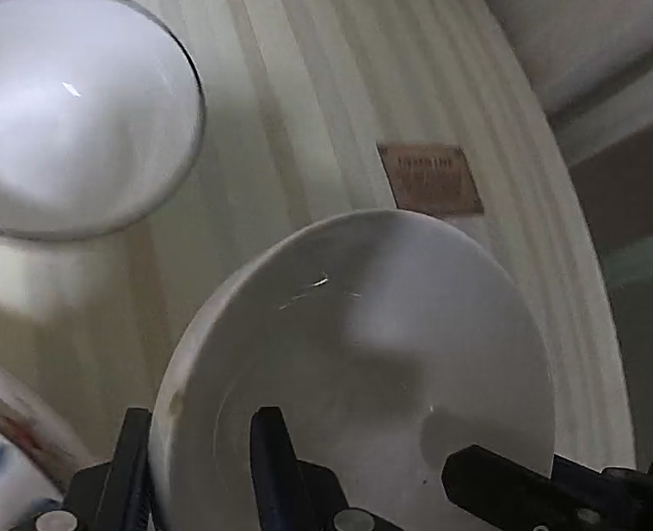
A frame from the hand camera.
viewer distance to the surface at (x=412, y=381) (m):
0.145
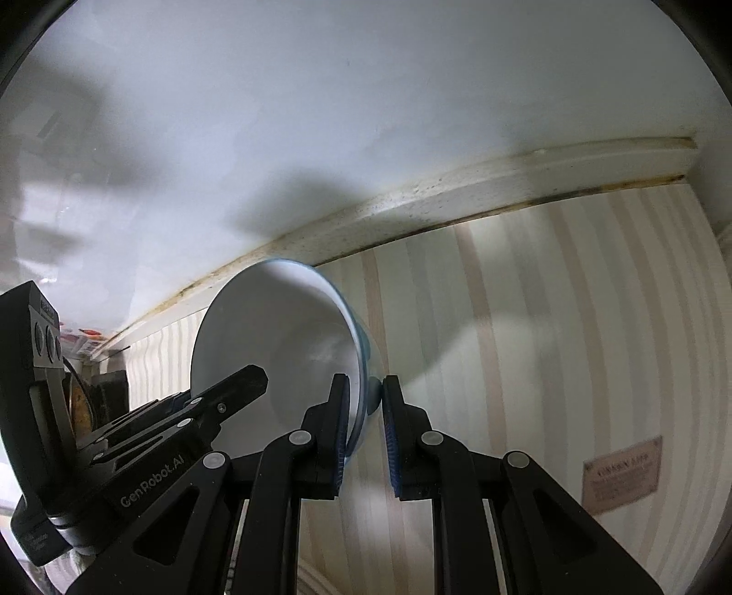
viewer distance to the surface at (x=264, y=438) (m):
0.153
